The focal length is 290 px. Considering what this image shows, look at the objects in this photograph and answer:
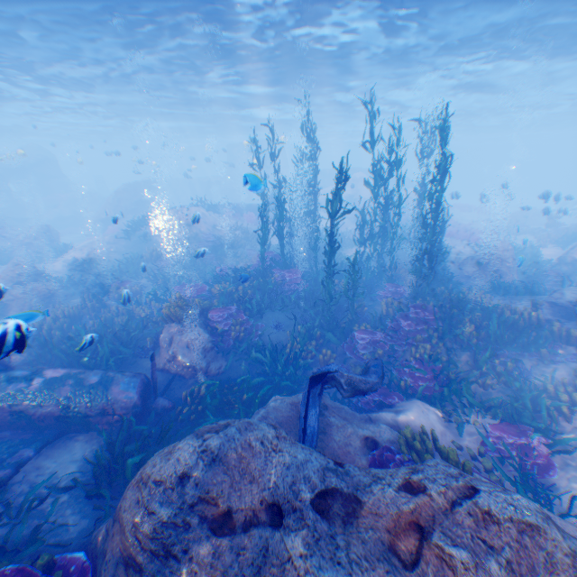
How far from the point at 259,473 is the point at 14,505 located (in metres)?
5.05

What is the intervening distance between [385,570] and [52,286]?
1666 cm

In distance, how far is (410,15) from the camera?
1391cm

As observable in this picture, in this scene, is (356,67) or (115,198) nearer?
(356,67)

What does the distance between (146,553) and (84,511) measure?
2708 millimetres

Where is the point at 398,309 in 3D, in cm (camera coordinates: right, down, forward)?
(411, 79, 1073)

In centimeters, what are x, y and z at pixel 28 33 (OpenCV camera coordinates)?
(-1311, -1284, 1454)

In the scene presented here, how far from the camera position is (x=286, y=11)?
13.2 metres

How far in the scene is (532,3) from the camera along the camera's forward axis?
518 inches

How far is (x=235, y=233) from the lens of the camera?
73.5ft

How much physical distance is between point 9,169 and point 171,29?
31.3 metres

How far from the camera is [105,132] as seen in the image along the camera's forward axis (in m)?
43.3

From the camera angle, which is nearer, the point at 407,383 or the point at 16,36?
the point at 407,383

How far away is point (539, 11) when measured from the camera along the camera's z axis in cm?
1386

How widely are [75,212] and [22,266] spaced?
2694 centimetres

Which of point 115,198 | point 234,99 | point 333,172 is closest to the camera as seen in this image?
point 234,99

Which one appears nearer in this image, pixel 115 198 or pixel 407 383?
pixel 407 383

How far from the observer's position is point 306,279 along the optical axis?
13.9 m

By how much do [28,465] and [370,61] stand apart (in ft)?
84.3

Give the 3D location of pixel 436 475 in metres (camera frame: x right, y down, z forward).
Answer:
(1.91, 2.41, 3.72)

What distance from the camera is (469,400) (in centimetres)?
693

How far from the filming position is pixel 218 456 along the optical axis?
165 inches

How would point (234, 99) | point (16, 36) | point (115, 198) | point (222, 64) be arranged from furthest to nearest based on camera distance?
point (115, 198) > point (234, 99) > point (222, 64) > point (16, 36)
